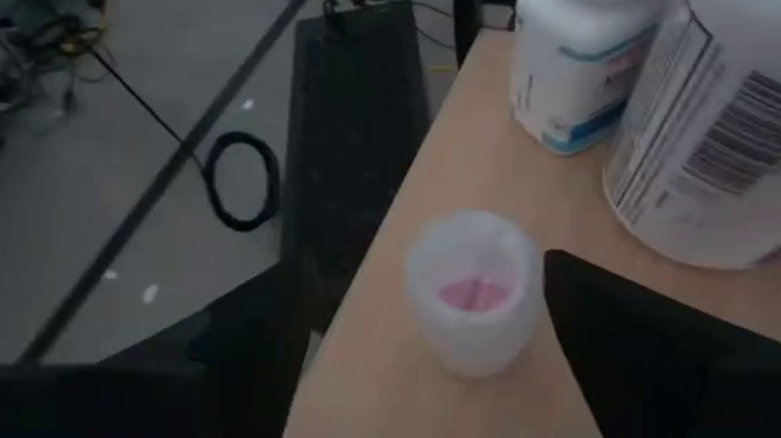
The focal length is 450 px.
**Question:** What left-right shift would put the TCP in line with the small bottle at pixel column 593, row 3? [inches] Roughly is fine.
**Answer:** Around 2 in right.

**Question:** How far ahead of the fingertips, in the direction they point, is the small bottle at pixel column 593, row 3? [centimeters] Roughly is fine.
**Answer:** Estimated 4 cm.

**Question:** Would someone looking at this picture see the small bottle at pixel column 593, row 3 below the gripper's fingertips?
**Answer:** No.

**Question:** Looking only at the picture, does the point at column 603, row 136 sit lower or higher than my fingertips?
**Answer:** The point at column 603, row 136 is higher in the picture.

